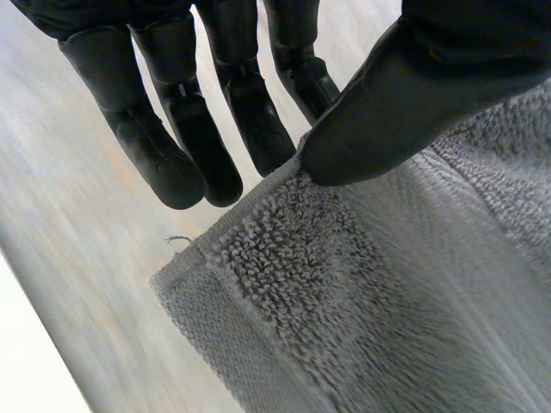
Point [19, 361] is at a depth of nineteen inches.
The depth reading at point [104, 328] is twenty inches.
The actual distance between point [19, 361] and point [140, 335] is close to seven inches.
